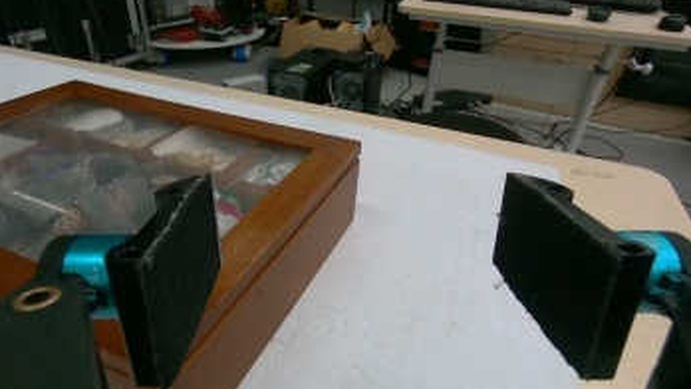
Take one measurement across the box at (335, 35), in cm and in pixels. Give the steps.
True span: about 63.9 cm
Endpoints: (283, 35), (392, 37)
Apparent span = sqrt((392 - 283)^2 + (37 - 35)^2) = 109 px
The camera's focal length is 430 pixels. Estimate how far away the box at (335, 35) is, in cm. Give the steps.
Distance = focal length * true span / apparent span = 430 * 63.9 / 109 = 252.1 cm
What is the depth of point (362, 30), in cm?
234.3
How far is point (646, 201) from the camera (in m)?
0.40
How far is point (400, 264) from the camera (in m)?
0.28
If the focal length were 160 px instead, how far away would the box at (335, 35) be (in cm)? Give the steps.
Distance = focal length * true span / apparent span = 160 * 63.9 / 109 = 93.8 cm
